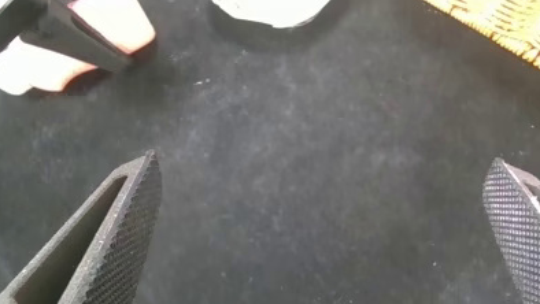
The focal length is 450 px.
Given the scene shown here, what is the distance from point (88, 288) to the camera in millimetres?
84

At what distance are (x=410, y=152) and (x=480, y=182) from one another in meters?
0.04

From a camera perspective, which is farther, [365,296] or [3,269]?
[3,269]

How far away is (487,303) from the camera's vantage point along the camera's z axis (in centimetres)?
21.7

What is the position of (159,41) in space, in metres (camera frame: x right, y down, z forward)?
(-0.080, -0.080, 0.336)

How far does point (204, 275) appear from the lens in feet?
0.82

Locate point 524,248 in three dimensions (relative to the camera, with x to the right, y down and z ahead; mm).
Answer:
(60, 23, 101)

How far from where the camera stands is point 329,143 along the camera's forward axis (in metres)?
0.27

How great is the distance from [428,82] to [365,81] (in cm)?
3.9

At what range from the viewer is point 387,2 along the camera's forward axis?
31.6 centimetres

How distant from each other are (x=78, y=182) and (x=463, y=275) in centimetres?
24.1

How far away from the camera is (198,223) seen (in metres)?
0.27

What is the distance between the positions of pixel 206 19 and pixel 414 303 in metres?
0.24

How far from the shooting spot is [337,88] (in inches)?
11.46

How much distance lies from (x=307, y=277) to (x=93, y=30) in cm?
20.4

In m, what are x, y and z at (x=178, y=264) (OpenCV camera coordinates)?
(-0.053, 0.066, 0.257)

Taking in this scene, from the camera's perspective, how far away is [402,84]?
0.28m

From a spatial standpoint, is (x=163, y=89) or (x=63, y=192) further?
(x=163, y=89)

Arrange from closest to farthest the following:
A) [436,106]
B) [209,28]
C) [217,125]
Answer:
[436,106] → [217,125] → [209,28]

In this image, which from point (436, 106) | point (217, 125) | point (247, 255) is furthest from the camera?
point (217, 125)

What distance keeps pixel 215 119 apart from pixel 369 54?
110 millimetres

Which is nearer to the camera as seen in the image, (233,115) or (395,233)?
(395,233)

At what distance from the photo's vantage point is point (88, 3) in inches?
12.37
